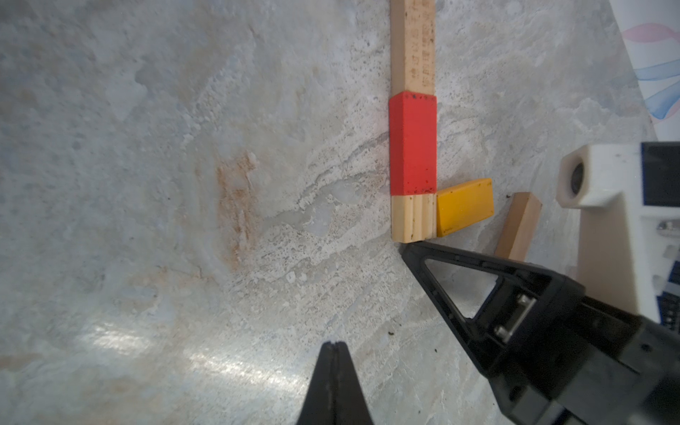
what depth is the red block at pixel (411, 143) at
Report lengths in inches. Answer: 6.0 in
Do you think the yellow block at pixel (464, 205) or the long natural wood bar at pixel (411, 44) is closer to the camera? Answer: the long natural wood bar
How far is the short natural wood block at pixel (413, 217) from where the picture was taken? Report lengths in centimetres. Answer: 15.8 cm
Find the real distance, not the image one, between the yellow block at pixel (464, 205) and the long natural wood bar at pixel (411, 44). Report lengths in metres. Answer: 0.110 m
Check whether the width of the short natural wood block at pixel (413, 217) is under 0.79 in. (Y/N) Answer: N
